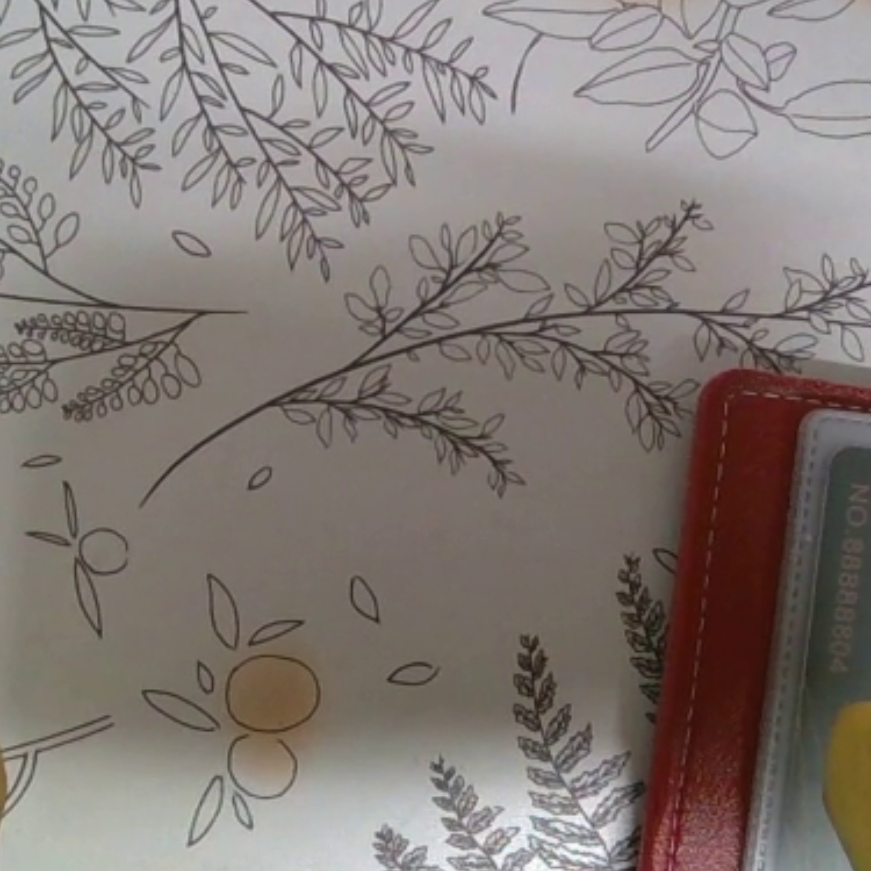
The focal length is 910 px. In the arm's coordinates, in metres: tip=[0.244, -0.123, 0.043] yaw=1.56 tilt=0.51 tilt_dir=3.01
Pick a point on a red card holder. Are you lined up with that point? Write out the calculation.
Red card holder: at (751, 412)
Spot straight below the gripper: (431, 667)
Offset right in the image ≈ 0.043 m
Offset up in the image ≈ 0.034 m
Image right, in the arm's axes = (cos(yaw), sin(yaw)) = (cos(1.56), sin(1.56)) = (0.011, 1.000)
Image up, in the arm's axes = (-sin(yaw), cos(yaw)) = (-1.000, 0.011)
Move = offset right · image right + offset up · image up = 0.043 · (0.011, 1.000) + 0.034 · (-1.000, 0.011) = (-0.034, 0.043) m
New position = tip + move = (0.244, -0.123) + (-0.034, 0.043) = (0.210, -0.080) m
Distance to move = √((-0.034)² + 0.043²) = 0.055 m
Lined up (within 0.02 m)? 0.055 ≥ 0.02, so no
